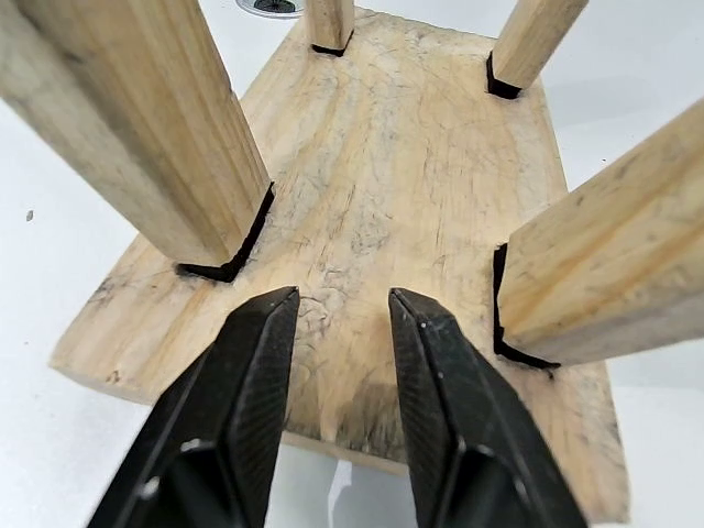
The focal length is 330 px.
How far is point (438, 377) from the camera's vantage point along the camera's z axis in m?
0.061

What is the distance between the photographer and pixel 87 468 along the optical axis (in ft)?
0.290

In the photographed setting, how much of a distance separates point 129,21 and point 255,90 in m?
0.127

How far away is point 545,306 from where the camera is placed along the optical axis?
9.0 cm

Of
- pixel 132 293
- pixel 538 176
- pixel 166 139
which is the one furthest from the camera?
pixel 538 176

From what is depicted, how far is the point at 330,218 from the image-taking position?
0.436 ft

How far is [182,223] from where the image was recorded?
0.291 ft

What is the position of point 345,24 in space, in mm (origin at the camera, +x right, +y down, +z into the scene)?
(-3, -152, 197)

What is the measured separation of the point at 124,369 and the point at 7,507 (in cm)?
4.3

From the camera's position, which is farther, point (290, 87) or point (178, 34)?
point (290, 87)

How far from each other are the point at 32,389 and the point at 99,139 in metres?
0.078

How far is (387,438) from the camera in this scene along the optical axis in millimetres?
94

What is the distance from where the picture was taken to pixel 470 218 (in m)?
0.140

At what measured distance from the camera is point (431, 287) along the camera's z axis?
12.0 cm

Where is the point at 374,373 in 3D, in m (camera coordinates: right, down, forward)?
(0.007, 0.028, 0.102)

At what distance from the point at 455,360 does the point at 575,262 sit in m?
0.047

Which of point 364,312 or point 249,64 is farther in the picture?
point 249,64

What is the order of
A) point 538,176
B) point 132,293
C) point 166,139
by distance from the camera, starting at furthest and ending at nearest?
1. point 538,176
2. point 132,293
3. point 166,139

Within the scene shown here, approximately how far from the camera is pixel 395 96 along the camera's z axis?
0.185 meters

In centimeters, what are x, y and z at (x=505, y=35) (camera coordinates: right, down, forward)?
(8.6, -13.8, 18.7)

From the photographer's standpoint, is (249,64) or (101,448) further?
(249,64)

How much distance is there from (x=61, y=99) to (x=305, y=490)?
102 millimetres

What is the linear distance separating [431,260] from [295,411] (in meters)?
0.072
